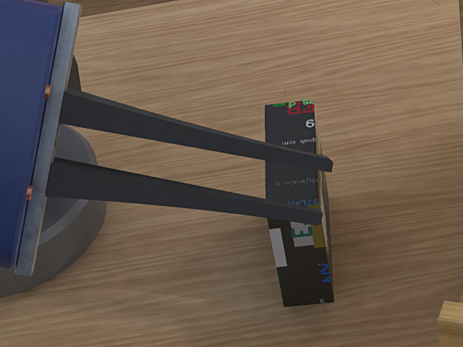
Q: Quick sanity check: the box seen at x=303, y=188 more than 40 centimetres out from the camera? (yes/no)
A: Yes
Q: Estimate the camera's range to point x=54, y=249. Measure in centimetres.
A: 86.8 centimetres
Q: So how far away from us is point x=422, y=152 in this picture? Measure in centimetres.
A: 91.6 centimetres
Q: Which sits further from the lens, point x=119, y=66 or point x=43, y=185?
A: Point x=119, y=66
